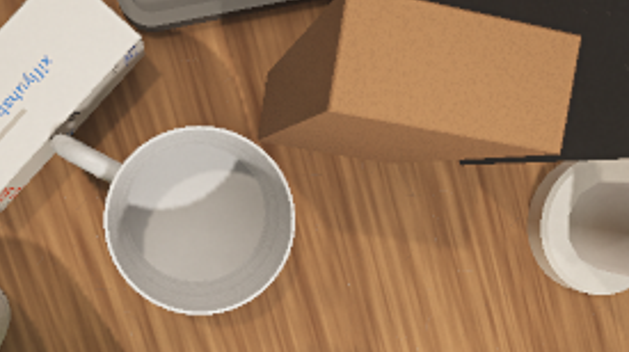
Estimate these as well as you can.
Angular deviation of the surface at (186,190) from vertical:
90°
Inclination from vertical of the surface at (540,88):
90°
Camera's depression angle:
79°
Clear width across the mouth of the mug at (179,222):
87 mm
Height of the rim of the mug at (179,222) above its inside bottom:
74 mm
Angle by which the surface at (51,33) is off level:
0°
